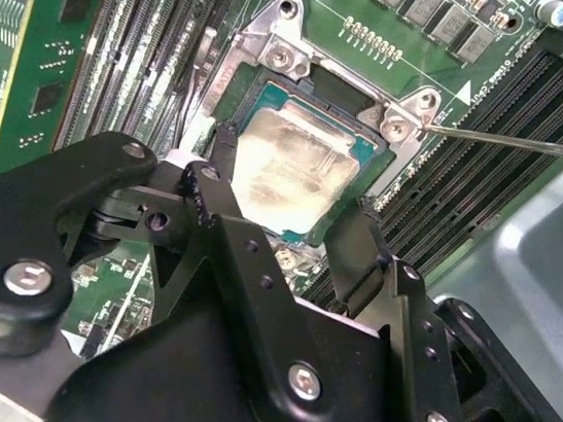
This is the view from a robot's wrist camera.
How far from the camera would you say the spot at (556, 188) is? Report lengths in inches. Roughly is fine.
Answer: 6
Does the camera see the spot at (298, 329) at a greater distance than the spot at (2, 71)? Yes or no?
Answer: No.
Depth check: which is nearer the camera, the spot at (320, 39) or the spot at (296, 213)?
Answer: spot at (320, 39)
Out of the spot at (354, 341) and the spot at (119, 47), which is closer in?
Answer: spot at (354, 341)
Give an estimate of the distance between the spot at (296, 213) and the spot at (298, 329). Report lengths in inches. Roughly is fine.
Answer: 3
